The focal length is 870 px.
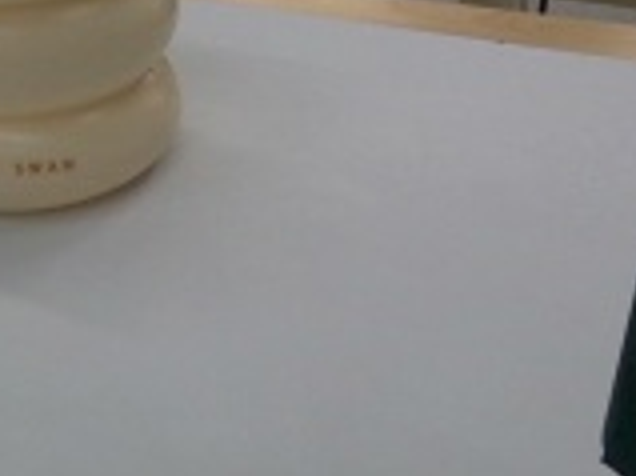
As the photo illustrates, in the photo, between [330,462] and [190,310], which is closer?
[330,462]

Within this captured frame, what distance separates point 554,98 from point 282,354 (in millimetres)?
185

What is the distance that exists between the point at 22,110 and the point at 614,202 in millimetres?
182

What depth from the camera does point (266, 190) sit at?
286 mm

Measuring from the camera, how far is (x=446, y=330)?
0.752 feet

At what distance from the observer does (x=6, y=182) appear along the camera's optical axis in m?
0.25

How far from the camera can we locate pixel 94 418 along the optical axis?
0.19 meters

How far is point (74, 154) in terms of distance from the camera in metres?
0.25

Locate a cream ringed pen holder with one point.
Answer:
(6, 26)

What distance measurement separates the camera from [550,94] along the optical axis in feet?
1.17

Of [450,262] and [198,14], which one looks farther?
[198,14]

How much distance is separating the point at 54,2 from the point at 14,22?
0.01m

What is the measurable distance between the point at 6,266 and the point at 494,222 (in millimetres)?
146

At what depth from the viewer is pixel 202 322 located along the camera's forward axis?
0.23 meters

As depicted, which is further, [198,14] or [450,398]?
[198,14]

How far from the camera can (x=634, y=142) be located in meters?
0.32

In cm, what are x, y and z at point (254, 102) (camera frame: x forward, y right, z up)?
(34.3, -2.6, 5.2)

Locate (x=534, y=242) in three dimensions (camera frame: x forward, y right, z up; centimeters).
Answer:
(26.7, 6.1, -0.2)
